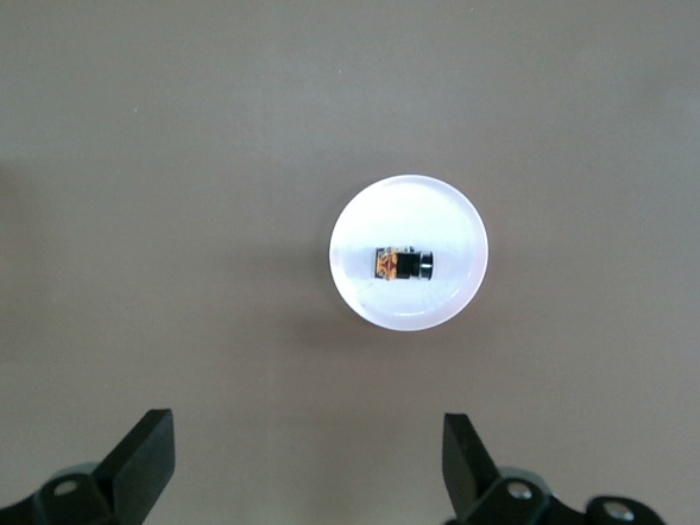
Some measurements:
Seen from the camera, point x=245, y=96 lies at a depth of 0.524 m.
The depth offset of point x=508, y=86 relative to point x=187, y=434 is -0.081 m.
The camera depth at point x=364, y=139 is 0.533 m.
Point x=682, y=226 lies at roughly 0.549 m from the camera.
